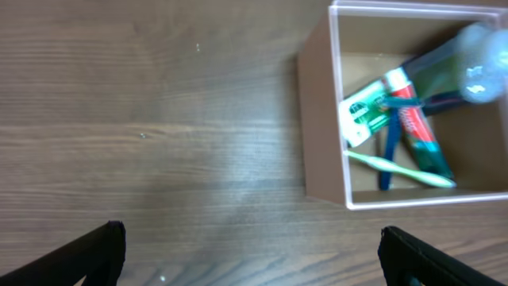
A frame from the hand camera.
left or right for the toothpaste tube at (429, 157)

right

How much farther forward along the gripper's axis is the toothpaste tube at (429, 157) than the fingertips? (in cm) Say it as you would aloud.

twenty centimetres

Along the gripper's axis, how far is the green toothbrush ahead of the jaws? (in cm) Say it as you would aloud.

nineteen centimetres

In camera terms, does the TCP go up or down to point at the box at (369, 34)?

up

